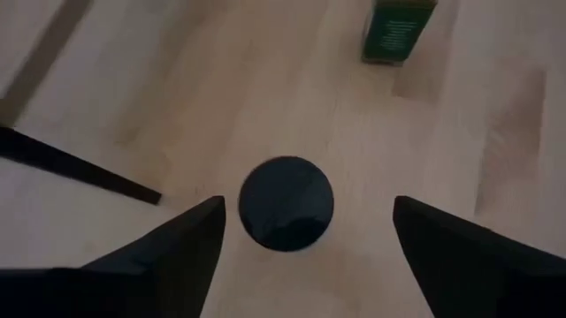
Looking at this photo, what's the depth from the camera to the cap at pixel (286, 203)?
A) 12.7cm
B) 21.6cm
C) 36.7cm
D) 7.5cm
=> A
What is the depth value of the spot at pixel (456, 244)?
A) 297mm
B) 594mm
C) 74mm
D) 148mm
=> C
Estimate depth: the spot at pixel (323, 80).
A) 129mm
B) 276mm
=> B
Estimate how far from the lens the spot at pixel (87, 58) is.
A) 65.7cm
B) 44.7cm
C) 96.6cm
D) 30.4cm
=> D
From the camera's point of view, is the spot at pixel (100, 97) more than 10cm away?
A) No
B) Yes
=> B
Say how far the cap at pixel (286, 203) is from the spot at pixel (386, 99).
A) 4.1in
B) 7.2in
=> B
